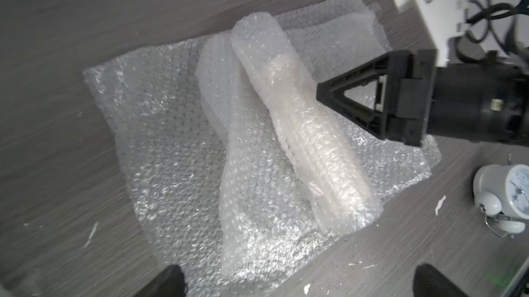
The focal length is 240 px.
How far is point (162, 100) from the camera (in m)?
0.286
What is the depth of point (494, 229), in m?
0.390
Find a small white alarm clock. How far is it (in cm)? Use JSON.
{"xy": [507, 187], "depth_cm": 34.6}
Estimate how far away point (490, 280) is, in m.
0.367
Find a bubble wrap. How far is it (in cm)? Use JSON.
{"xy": [170, 148], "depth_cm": 27.8}
